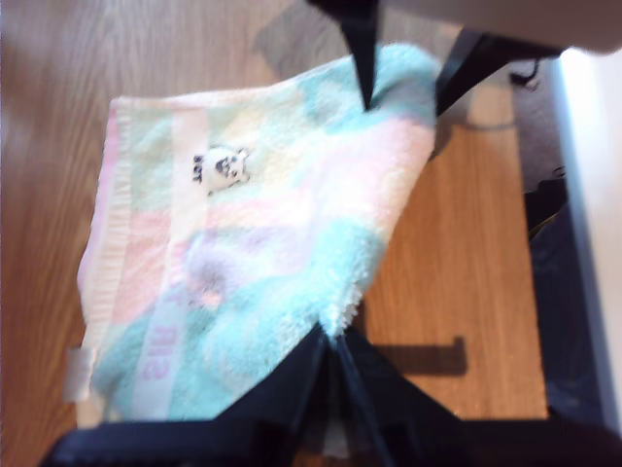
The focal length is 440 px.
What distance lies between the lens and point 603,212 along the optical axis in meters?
0.253

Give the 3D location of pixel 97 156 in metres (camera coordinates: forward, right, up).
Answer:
(0.315, -0.157, 0.059)

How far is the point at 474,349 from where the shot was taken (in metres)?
0.247

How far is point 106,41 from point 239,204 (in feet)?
0.594

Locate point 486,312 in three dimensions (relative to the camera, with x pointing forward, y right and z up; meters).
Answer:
(0.250, 0.096, -0.042)

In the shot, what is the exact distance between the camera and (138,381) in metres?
0.254

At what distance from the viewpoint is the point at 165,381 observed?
249 millimetres

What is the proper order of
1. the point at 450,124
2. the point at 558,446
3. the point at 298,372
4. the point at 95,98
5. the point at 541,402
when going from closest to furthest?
the point at 558,446 < the point at 298,372 < the point at 541,402 < the point at 450,124 < the point at 95,98

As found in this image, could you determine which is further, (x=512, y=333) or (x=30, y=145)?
(x=30, y=145)

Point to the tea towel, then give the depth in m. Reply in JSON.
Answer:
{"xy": [263, 224], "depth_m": 0.267}

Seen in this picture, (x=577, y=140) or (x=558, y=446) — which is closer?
(x=558, y=446)

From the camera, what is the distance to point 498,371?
0.795 ft

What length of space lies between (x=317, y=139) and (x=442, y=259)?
105mm

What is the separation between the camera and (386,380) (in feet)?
0.306

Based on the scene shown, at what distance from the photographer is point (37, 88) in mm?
338

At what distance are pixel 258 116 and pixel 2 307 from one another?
0.217m

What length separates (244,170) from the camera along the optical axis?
281 millimetres

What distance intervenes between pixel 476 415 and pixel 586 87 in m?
0.208
